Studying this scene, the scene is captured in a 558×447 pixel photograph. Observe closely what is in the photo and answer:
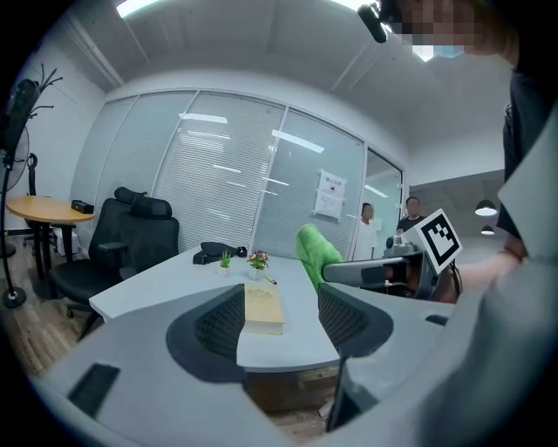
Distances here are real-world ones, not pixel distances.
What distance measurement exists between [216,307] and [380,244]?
2.10 m

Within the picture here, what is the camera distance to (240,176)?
3.737 feet

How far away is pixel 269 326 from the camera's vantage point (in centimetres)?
30.2

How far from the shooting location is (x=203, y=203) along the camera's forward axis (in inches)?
42.45

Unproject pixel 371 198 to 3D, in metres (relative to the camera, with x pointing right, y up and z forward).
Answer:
(1.213, 0.312, 1.540)

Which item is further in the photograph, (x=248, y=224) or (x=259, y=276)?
(x=248, y=224)

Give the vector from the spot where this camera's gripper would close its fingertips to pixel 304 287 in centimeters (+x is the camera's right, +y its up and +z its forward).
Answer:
(12.0, -30.2, 55.1)

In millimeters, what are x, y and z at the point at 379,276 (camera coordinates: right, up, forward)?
(111, -61, 122)

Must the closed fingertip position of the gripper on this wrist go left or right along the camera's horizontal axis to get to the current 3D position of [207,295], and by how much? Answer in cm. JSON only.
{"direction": "left", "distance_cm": 5.1}

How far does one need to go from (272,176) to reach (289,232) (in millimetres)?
555

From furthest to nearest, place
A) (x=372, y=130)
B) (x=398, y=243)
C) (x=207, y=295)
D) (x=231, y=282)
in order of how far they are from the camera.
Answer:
(x=372, y=130) → (x=231, y=282) → (x=398, y=243) → (x=207, y=295)

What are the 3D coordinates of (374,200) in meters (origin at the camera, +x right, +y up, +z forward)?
(1.265, 0.293, 1.551)

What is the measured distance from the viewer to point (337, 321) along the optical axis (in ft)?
0.23

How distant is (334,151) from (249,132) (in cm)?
93.9

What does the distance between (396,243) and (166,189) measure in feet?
5.10

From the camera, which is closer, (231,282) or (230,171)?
(231,282)

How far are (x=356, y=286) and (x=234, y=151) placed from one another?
4.413 feet

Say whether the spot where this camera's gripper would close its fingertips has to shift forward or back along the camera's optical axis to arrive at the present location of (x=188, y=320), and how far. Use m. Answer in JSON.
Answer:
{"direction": "back", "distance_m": 0.069}

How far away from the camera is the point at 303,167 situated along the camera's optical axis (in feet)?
4.14

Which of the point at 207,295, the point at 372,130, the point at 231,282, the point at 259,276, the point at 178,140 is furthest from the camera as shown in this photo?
the point at 372,130

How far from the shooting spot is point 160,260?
80.2 cm

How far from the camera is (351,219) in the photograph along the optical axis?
4.521 feet

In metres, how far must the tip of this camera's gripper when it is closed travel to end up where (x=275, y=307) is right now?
0.34

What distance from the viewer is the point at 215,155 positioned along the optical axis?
1.09 meters

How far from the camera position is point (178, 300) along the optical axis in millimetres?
52

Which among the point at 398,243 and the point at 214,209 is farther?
the point at 214,209

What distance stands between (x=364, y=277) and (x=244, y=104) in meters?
1.74
